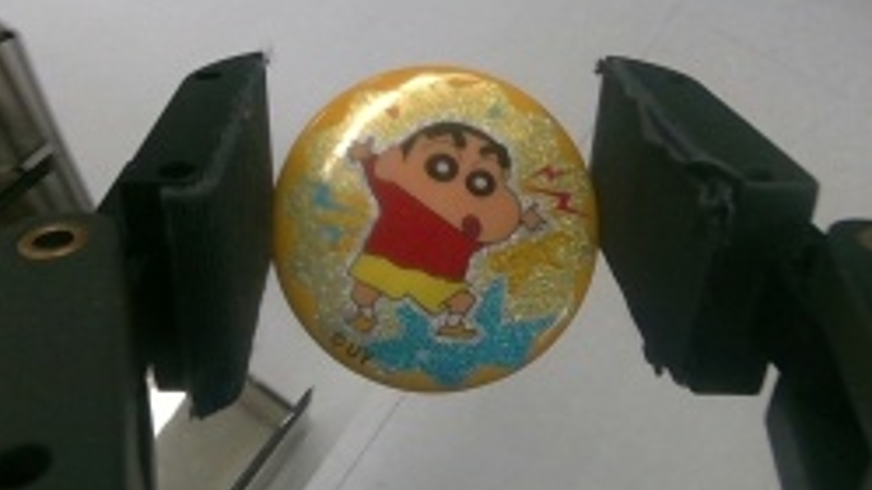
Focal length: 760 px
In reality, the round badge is thirty-eight millimetres wide.
